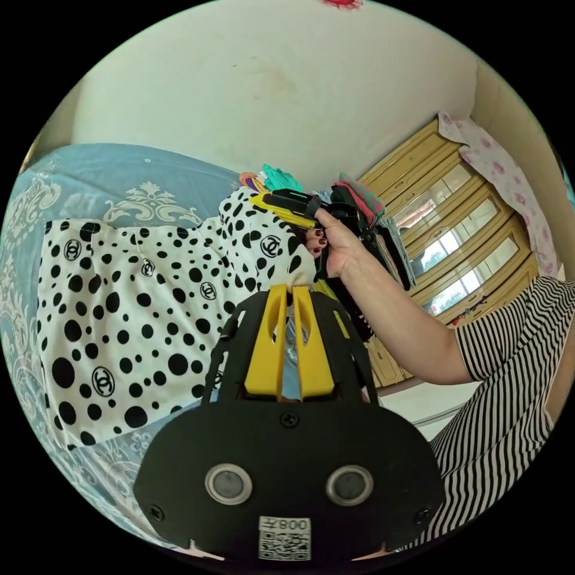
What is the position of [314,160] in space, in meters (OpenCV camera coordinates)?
(0.193, -1.058, 1.082)

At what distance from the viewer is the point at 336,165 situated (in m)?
1.219

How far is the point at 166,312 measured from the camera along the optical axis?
0.874ft

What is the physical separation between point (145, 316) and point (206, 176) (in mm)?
726

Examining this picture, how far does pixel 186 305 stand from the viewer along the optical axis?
1.021 ft

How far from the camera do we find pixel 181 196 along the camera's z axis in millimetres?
460

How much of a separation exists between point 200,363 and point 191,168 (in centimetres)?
82.3

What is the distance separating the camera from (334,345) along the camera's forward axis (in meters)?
0.079

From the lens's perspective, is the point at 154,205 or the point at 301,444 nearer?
the point at 301,444

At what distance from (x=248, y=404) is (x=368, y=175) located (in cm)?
208.7

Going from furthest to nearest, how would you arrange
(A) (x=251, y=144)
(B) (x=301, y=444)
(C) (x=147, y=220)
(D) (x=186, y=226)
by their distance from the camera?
(A) (x=251, y=144), (D) (x=186, y=226), (C) (x=147, y=220), (B) (x=301, y=444)

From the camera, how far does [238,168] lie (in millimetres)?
877

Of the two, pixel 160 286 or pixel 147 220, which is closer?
pixel 160 286

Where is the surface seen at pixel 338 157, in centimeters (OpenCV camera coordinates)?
(42.3, -117.7, 114.3)

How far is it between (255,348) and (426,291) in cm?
201.8

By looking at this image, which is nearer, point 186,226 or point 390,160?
point 186,226

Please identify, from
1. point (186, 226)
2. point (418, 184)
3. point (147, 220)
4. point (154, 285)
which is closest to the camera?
point (154, 285)

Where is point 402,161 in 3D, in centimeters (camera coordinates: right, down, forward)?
(115.4, -136.1, 117.3)

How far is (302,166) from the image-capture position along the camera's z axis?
3.619ft

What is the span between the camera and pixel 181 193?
46.7 cm

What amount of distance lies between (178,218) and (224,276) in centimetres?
25.0

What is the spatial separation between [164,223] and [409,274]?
1.385m

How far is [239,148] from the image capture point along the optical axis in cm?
73.8
